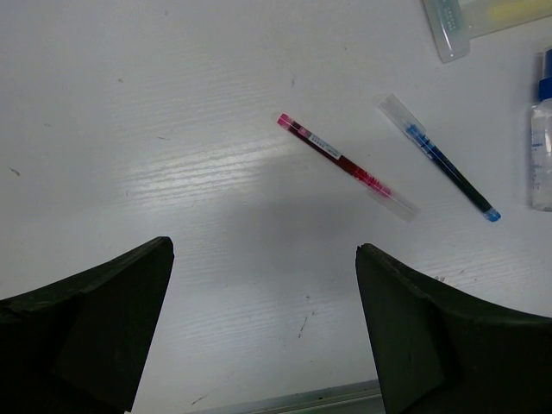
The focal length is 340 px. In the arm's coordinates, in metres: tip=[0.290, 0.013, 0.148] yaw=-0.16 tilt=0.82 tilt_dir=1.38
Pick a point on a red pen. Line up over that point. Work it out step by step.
Red pen: at (382, 193)
Going straight down, the gripper lands at: (265, 218)
Offset right in the picture: about 0.099 m
Offset up in the picture: about 0.021 m
Picture right, in the arm's axes = (cos(yaw), sin(yaw)) = (cos(-0.16), sin(-0.16)) = (0.987, -0.159)
Picture up, in the arm's axes = (-sin(yaw), cos(yaw)) = (0.159, 0.987)
Move = offset right * picture right + offset up * picture up = 0.099 * (0.987, -0.159) + 0.021 * (0.159, 0.987) = (0.101, 0.005) m
Goal = tip + move = (0.290, 0.013) + (0.101, 0.005) = (0.391, 0.018) m
Distance to move = sqrt(0.101^2 + 0.005^2) = 0.101 m
Lined up before the move (within 0.02 m)? 0.101 >= 0.02, so no
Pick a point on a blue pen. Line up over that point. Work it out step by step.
Blue pen: at (392, 107)
Going straight down, the gripper lands at: (265, 218)
Offset right in the picture: about 0.105 m
Offset up in the picture: about 0.093 m
Picture right, in the arm's axes = (cos(yaw), sin(yaw)) = (cos(-0.16), sin(-0.16)) = (0.987, -0.159)
Picture up, in the arm's axes = (-sin(yaw), cos(yaw)) = (0.159, 0.987)
Move = offset right * picture right + offset up * picture up = 0.105 * (0.987, -0.159) + 0.093 * (0.159, 0.987) = (0.118, 0.075) m
Goal = tip + move = (0.290, 0.013) + (0.118, 0.075) = (0.408, 0.088) m
Distance to move = sqrt(0.118^2 + 0.075^2) = 0.140 m
Lined up before the move (within 0.02 m)? 0.140 >= 0.02, so no
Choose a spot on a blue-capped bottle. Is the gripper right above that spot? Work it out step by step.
Blue-capped bottle: at (541, 122)
Going straight down, the gripper lands at: (265, 218)
Offset right in the picture: about 0.234 m
Offset up in the picture: about 0.082 m
Picture right, in the arm's axes = (cos(yaw), sin(yaw)) = (cos(-0.16), sin(-0.16)) = (0.987, -0.159)
Picture up, in the arm's axes = (-sin(yaw), cos(yaw)) = (0.159, 0.987)
Move = offset right * picture right + offset up * picture up = 0.234 * (0.987, -0.159) + 0.082 * (0.159, 0.987) = (0.244, 0.044) m
Goal = tip + move = (0.290, 0.013) + (0.244, 0.044) = (0.534, 0.057) m
Distance to move = sqrt(0.244^2 + 0.044^2) = 0.248 m
Lined up (within 0.02 m)? 0.248 >= 0.02, so no
